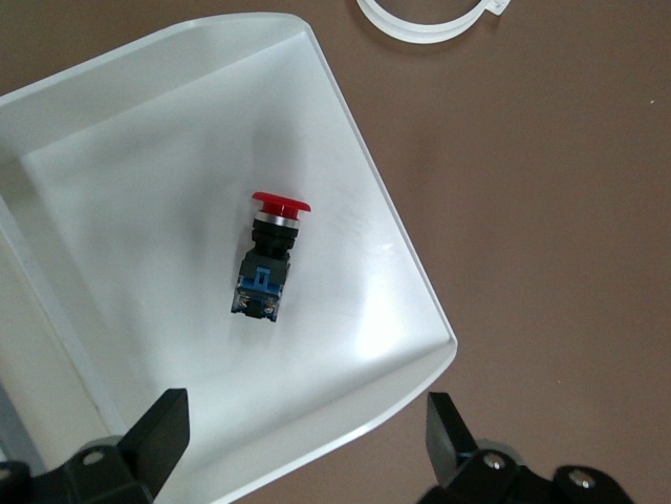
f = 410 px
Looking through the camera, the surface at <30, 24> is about 16.5 in away.
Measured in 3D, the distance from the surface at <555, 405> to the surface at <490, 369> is 3.3 in.
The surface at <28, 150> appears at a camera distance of 11.0 in.
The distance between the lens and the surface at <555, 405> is 17.4 in.
